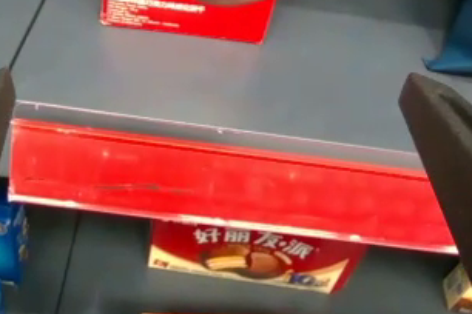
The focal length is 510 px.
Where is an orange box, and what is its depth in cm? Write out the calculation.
Location: (295, 262)
Endpoints: (151, 240), (354, 270)
Span in pixels = sqrt((354 - 151)^2 + (270 - 240)^2) = 205 px
Real span: about 27.0 cm
Distance = focal length * real span / span in pixels = 510 * 27.0 / 205 = 67.2 cm
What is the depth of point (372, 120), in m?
0.28
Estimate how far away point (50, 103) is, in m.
0.25
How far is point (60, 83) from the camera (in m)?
0.27
